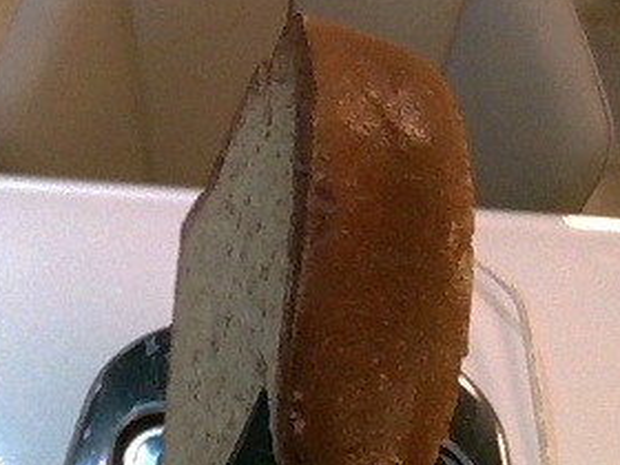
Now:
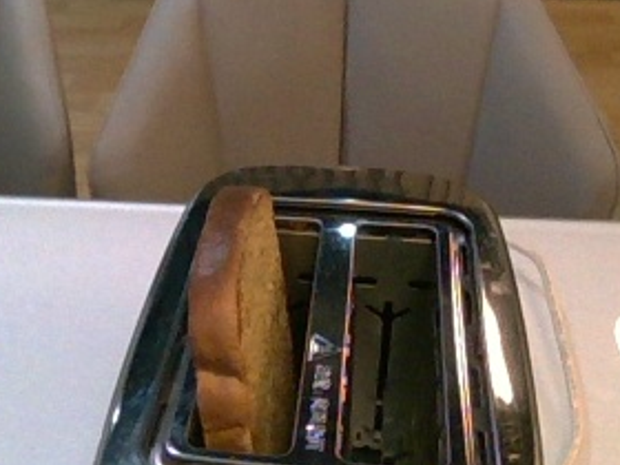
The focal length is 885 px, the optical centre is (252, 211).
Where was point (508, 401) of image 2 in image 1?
out of view
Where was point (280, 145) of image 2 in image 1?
[213, 77]
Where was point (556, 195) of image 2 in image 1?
[536, 162]
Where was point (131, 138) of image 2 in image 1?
[28, 85]
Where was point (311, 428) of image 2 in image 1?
out of view
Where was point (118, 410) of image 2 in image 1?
out of view
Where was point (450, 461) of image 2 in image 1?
out of view
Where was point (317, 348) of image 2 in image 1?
out of view
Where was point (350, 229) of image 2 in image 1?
out of view
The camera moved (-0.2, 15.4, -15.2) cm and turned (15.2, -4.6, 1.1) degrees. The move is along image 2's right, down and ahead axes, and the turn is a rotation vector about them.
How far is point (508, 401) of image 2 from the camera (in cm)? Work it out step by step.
In image 1: out of view, so can't triangulate
Depth by eye ≈ 31.1 cm
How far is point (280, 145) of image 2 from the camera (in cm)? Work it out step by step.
In image 1: (213, 77)
Lens distortion: small
Without the rotation = (213, 77) rotated by (-15.2, 4.6, -1.1) degrees = (284, 313)
Shift in y = 313 - 145 = 168 px
Pixels from centre = 313 - 211 = 102 px
Depth = (focal length * move down - pixels from centre * move ahead) / shift = (885 * 15.4 - 102 * (-15.2)) / 168 = (13629 - (-1550.4)) / 168 = 15179.4 / 168 = 90.4 cm
